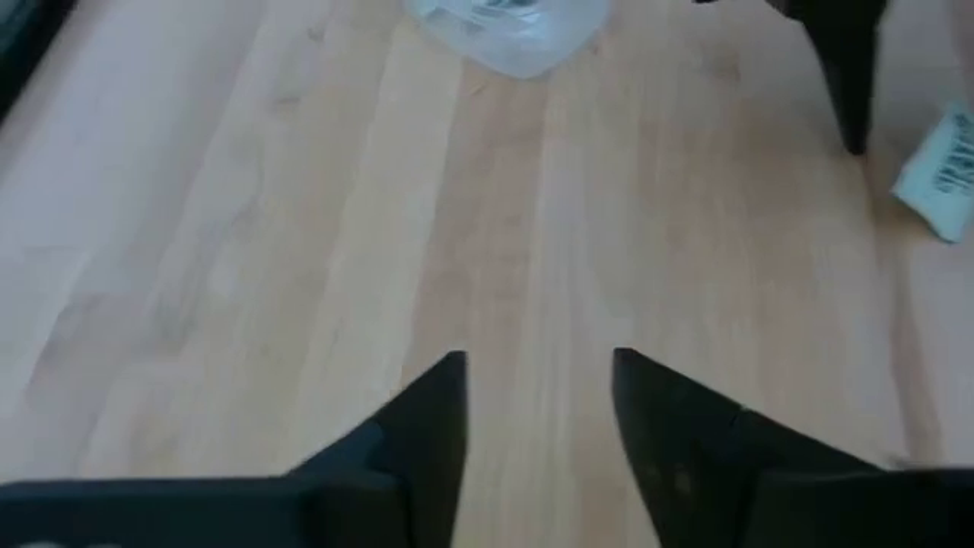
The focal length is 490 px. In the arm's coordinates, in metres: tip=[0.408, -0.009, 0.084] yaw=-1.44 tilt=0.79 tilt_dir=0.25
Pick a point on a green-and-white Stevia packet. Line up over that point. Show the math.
Green-and-white Stevia packet: at (935, 184)
Where the gripper would land: (546, 425)
Offset right in the picture ~ 0.160 m
Offset up in the picture ~ 0.088 m
Picture right, in the arm's axes = (cos(yaw), sin(yaw)) = (cos(-1.44), sin(-1.44)) = (0.130, -0.991)
Picture up, in the arm's axes = (-sin(yaw), cos(yaw)) = (0.991, 0.130)
Move = offset right * picture right + offset up * picture up = 0.160 * (0.130, -0.991) + 0.088 * (0.991, 0.130) = (0.108, -0.147) m
New position = tip + move = (0.408, -0.009) + (0.108, -0.147) = (0.516, -0.156) m
Distance to move = sqrt(0.108**2 + (-0.147)**2) = 0.182 m
Lined up before moving (within 0.02 m)? 0.182 >= 0.02, so no
